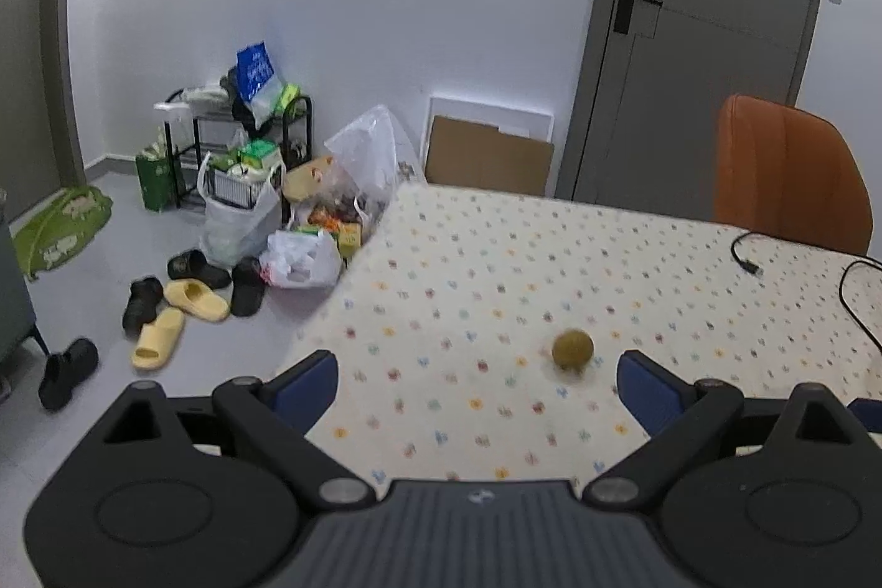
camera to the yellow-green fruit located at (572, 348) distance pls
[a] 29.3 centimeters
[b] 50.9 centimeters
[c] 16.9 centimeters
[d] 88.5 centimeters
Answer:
a
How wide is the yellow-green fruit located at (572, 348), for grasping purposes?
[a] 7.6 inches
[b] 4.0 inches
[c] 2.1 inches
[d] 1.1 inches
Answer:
d
